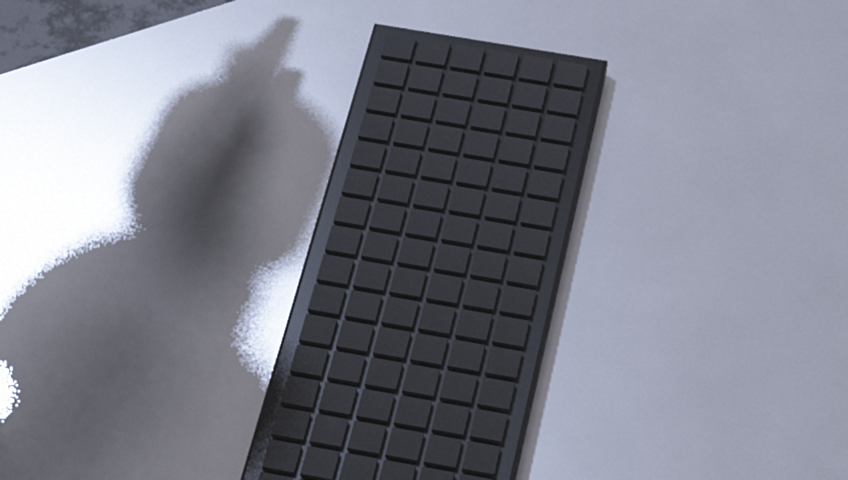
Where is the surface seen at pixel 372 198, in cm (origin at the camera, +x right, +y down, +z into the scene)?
(-2.7, -2.2, 139.6)

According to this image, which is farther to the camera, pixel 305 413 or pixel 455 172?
pixel 455 172

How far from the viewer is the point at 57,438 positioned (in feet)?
4.350

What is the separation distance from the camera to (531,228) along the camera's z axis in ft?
4.529

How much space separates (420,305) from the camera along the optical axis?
1.356 m

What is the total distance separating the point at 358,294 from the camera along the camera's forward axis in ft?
4.449

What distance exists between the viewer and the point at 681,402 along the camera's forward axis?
133.8 cm

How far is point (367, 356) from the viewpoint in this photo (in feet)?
4.388

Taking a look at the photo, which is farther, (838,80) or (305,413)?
(838,80)

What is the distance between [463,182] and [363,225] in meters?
0.059

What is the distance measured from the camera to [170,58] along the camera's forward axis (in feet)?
4.824

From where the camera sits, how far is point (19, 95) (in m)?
1.455

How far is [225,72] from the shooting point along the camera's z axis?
146.4 centimetres

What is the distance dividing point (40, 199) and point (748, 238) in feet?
1.225

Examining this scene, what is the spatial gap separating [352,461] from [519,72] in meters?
0.262

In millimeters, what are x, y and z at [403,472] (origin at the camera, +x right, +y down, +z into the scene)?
(-10, 113, 1294)

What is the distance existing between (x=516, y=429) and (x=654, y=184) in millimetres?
180

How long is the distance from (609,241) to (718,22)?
0.165 metres

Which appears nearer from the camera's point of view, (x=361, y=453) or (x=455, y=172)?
(x=361, y=453)

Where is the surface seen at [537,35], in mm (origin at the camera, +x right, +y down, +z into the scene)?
(63, -113, 1480)

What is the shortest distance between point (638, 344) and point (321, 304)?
0.533 ft
